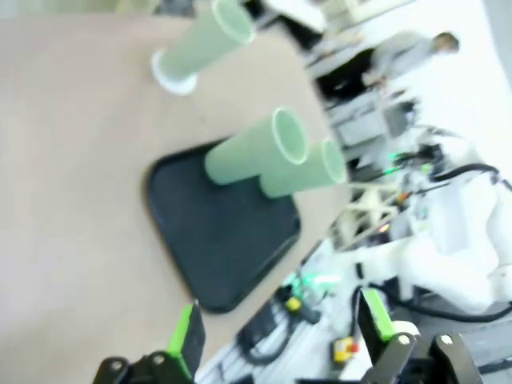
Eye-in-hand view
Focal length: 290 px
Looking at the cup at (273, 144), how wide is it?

Approximately 72 millimetres.

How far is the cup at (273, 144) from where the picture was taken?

Approximately 395 millimetres.

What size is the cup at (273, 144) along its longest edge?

Approximately 176 millimetres.

